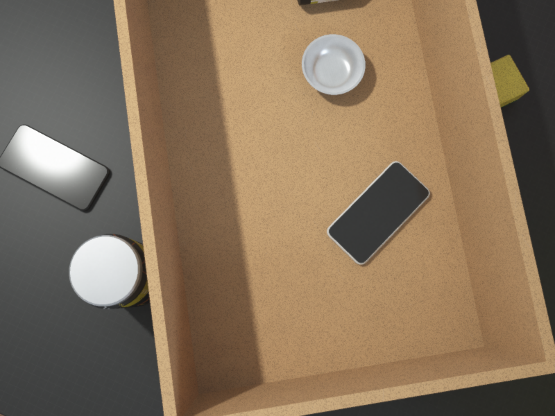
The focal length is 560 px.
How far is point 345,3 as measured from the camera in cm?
80.6

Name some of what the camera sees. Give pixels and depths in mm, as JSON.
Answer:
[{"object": "phone", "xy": [378, 213], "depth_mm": 750}, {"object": "jar", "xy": [110, 272], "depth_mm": 599}, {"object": "bowl", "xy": [333, 64], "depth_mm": 787}]

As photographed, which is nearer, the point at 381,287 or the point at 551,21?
the point at 381,287

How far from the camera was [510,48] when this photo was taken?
801 mm

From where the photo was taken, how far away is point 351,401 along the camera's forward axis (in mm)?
560

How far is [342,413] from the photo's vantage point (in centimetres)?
72.1

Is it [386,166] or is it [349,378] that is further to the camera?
[386,166]

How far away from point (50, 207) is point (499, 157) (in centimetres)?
56.8

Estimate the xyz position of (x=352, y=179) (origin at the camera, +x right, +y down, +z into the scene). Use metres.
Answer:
(0.103, -0.039, 0.766)

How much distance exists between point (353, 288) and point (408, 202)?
0.449 ft

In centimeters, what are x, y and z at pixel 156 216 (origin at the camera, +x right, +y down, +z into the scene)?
(-13.2, 0.9, 61.3)

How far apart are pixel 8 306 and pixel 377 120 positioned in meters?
0.554

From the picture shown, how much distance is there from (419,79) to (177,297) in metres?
0.446

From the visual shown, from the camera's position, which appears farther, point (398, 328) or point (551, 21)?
point (551, 21)

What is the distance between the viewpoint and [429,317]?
0.738 m

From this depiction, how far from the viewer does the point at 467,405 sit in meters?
0.724

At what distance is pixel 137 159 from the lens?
59.5 cm

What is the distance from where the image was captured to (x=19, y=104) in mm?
779
